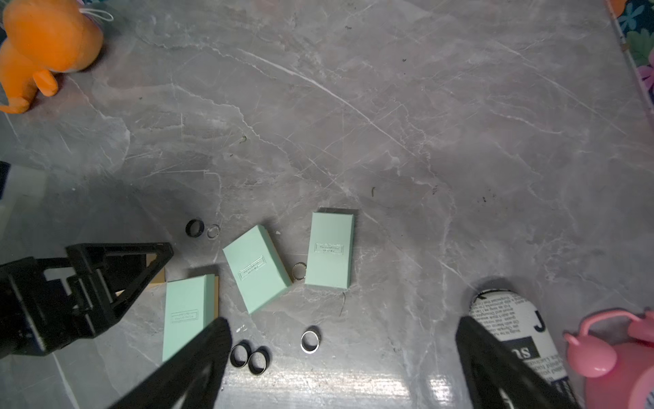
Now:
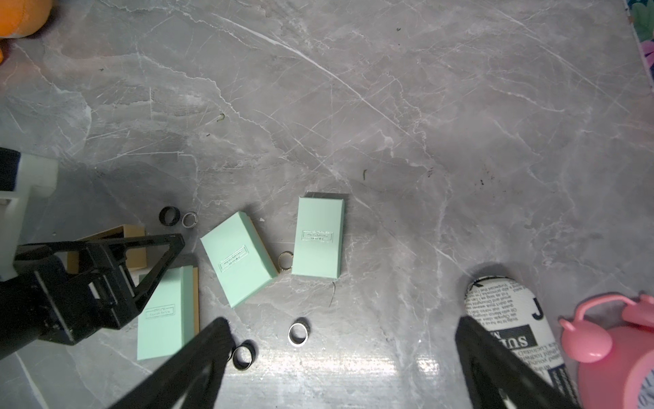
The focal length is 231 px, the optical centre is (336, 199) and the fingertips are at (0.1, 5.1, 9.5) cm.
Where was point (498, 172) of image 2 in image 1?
[499, 190]
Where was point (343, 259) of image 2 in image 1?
[352, 271]
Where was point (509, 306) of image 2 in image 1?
[511, 318]
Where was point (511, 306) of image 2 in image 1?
[513, 318]
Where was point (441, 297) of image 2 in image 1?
[446, 309]
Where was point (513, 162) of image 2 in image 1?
[513, 180]
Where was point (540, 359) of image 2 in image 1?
[542, 371]
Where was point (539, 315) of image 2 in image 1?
[541, 328]
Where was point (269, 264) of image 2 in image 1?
[284, 274]
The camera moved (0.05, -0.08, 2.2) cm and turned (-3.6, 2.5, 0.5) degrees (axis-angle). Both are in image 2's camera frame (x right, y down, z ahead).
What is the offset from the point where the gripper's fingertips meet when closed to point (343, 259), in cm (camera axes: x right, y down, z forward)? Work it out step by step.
Match in image 1: (352, 271)
Lens distortion: small
With the camera's turn undone = (352, 271) rotated by (3.6, -2.5, -0.5) degrees = (342, 255)
Parallax in y = 255 - 259 = -4 px, too small to triangulate
Depth ≈ 25.8 cm
Right of the camera ≈ 0.8 cm
Down from the camera ≈ 6.2 cm
Offset = (right, down, depth) - fingertips = (0.8, 6.2, 25.8) - (0.1, 5.1, 9.5) = (0.7, 1.1, 16.3) cm
If I closed now, would that point be between the fingertips? no
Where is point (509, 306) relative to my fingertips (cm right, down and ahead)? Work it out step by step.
Match in image 1: (511, 318)
Lens distortion: small
With the camera's turn undone = (511, 318) rotated by (3.6, -2.5, -0.5) degrees = (492, 296)
Parallax in x = 492 - 509 = -17 px
Pixels from centre = 492 - 336 = 156 px
Depth = (focal length * move right - pixels from centre * move ahead) / parallax = (231 * 0.05 - 156 * 2.2) / (-17) = (11.55 - 343.2) / (-17) = -331.65 / (-17) = 19.5 cm
Right of the camera ≈ 14.6 cm
Down from the camera ≈ 8.4 cm
Offset = (right, down, depth) - fingertips = (14.6, 8.4, 19.5) - (0.1, 5.1, 9.5) = (14.5, 3.3, 10.0) cm
If I closed now, would that point be between the fingertips? no
